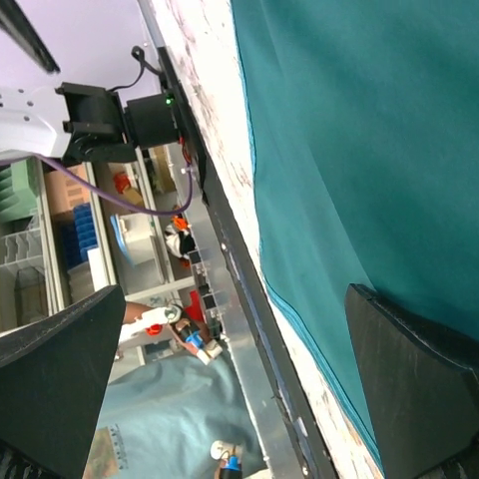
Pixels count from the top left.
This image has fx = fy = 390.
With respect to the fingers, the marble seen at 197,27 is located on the left.
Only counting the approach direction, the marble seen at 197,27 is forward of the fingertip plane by 231 millimeters.
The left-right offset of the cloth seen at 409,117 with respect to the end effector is 44 millimeters to the right.
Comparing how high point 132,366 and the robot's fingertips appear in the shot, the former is lower.
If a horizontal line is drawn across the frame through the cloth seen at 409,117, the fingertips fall below it.
